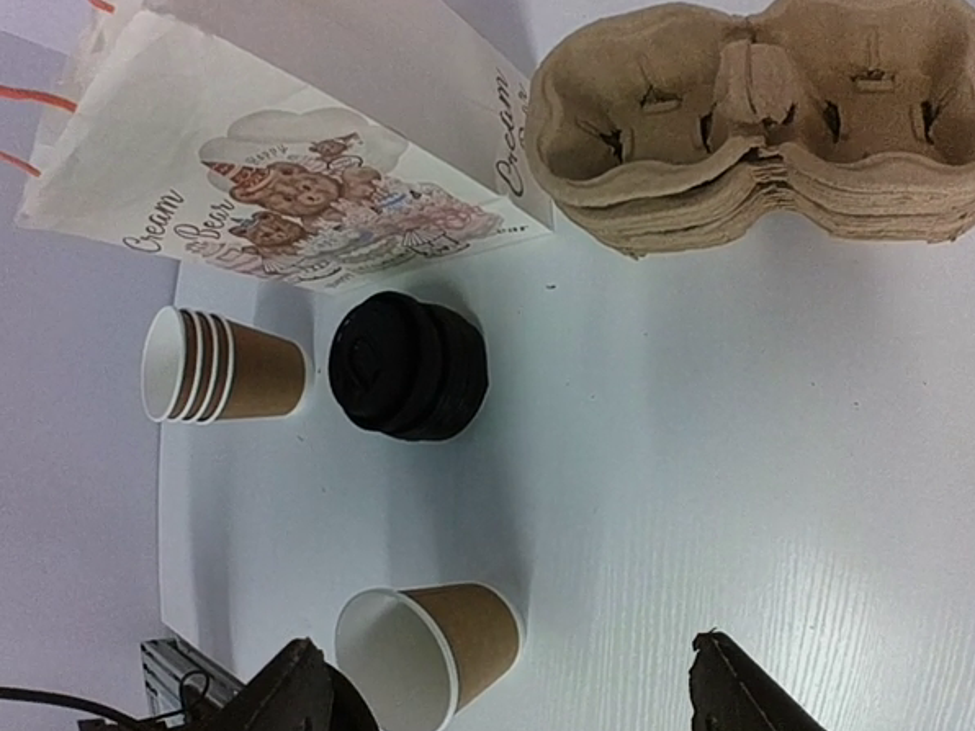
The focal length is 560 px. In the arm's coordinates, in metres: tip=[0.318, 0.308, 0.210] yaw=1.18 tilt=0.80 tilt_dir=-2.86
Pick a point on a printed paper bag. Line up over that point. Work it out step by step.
Printed paper bag: pixel (198, 152)
Where the gripper would land: (730, 529)
Error right in the picture ≈ -0.174 m
Error up in the picture ≈ 0.179 m
Picture right, in the arm's axes = (cos(yaw), sin(yaw)) = (cos(1.18), sin(1.18)) = (0.381, 0.925)
Picture up, in the arm's axes = (-sin(yaw), cos(yaw)) = (-0.925, 0.381)
Move = error right × picture right + error up × picture up = -0.174 × (0.381, 0.925) + 0.179 × (-0.925, 0.381) = (-0.232, -0.093) m
New position = tip + move = (0.318, 0.308) + (-0.232, -0.093) = (0.086, 0.215) m
Distance to move = √((-0.232)² + (-0.093)²) = 0.250 m
Lined up already (within 0.02 m)? 0.250 ≥ 0.02, so no
